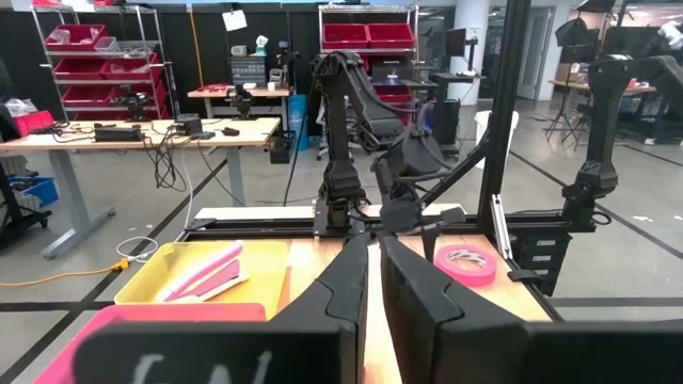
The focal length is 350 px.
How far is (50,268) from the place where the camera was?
7.251 ft

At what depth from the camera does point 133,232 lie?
2.628m

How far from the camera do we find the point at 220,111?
3.655 meters

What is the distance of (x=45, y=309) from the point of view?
1.864 meters

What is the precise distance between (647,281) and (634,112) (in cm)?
372.6

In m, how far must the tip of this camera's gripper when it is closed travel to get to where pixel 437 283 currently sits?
0.038

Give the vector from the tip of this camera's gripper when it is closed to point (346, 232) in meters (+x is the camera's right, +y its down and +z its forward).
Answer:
(-0.006, 0.070, 0.730)

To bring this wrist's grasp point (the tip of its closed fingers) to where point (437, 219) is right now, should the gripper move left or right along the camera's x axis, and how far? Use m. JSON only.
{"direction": "right", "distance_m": 0.135}

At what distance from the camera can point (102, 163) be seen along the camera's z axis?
406.8cm

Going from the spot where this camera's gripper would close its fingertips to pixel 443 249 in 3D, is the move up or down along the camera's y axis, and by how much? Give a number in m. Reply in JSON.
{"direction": "down", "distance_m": 0.099}

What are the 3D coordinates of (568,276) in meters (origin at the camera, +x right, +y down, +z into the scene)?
(1.328, 0.483, 2.030)

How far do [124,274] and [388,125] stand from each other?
87.85 inches

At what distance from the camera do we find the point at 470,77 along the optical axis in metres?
3.481

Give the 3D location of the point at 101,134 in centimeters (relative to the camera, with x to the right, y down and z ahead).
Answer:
(-144.1, -35.9, 203.3)

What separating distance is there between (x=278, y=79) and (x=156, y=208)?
1.911 meters

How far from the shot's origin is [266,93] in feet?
11.598

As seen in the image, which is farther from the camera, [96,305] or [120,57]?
[120,57]

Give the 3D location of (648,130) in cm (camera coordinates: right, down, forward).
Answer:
(401.3, -85.5, 451.1)

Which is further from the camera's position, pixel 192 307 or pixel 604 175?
pixel 604 175

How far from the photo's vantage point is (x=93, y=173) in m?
3.771

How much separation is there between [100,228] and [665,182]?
5110 mm

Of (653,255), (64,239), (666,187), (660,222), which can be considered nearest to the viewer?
(653,255)

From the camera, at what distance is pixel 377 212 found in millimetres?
922

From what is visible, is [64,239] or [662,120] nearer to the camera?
[64,239]

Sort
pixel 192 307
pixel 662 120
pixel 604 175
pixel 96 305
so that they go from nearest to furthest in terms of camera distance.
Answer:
pixel 192 307, pixel 604 175, pixel 96 305, pixel 662 120

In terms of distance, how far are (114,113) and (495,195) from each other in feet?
13.510

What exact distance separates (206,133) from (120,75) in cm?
245.3
